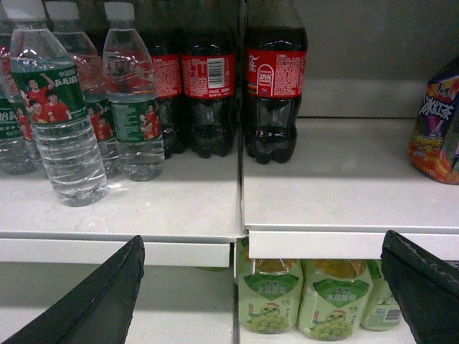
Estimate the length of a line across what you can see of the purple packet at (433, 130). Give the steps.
Real span ≈ 14.0 cm
Endpoints: (433, 77), (433, 179)
Apparent span = 179 − 77 = 102 px
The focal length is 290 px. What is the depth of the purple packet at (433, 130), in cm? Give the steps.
Depth = focal length × real span ÷ apparent span = 290 × 14.0 ÷ 102 = 39.8 cm
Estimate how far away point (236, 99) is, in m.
0.454
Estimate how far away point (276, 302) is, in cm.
42.6
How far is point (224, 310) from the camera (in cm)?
52.1
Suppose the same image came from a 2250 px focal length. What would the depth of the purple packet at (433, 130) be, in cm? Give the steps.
Depth = focal length × real span ÷ apparent span = 2250 × 14.0 ÷ 102 = 308.8 cm
